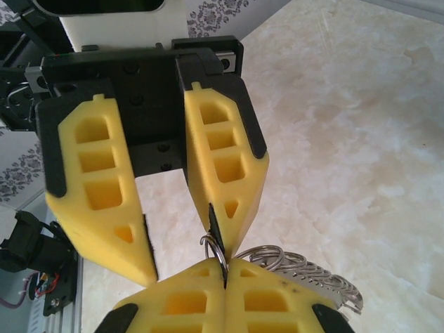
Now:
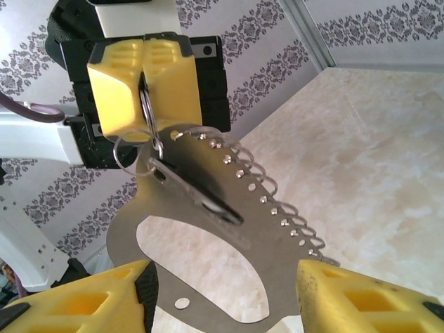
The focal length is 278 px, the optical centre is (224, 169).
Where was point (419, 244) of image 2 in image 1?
[388, 226]
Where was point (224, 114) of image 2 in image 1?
moved
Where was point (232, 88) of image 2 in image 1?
[198, 3]
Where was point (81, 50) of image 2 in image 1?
moved
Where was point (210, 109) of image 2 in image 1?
hidden
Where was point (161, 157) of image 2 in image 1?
moved
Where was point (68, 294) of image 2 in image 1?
on the gripper
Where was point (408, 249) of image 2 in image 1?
[377, 229]
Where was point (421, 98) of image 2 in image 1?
[411, 54]
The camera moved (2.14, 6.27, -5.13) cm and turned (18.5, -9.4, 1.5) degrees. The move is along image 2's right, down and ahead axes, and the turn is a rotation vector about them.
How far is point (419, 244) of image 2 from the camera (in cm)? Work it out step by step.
Same point in image 1: (388, 226)
Lens distortion: small
Without the rotation = (388, 226) rotated by (-18.5, 9.4, -1.5) degrees = (491, 340)
Shift in y = 340 - 244 = 96 px
Pixels from centre = 340 - 169 = 171 px
Depth = (focal length * move down - pixels from centre * move ahead) / shift = (278 * 6.27 - 171 * (-5.13)) / 96 = (1743.06 - (-877.23)) / 96 = 2620.29 / 96 = 27.3 cm
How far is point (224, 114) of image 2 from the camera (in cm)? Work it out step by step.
Same point in image 1: it moved, so can't triangulate
Depth: about 19.7 cm
